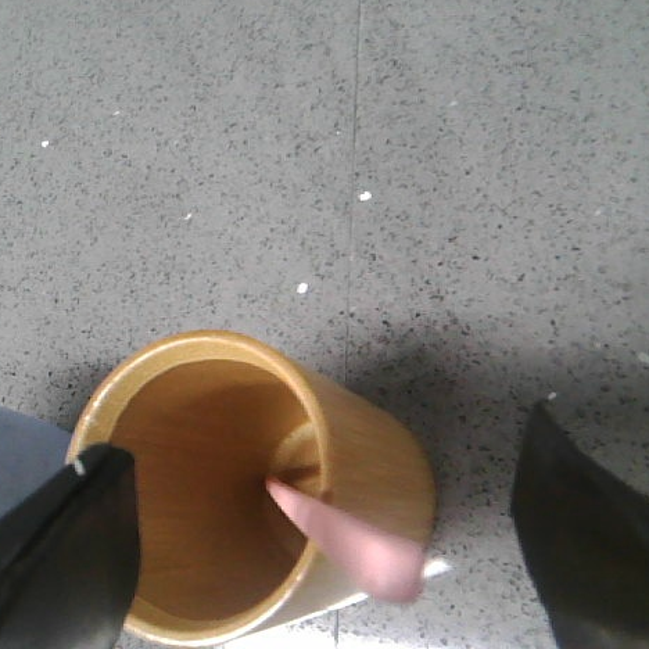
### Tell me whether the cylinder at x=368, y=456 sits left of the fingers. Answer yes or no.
no

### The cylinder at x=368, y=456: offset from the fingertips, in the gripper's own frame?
right: 1.4 centimeters, down: 4.1 centimeters and forward: 7.1 centimeters

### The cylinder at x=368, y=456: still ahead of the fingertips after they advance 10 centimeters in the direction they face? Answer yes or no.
no

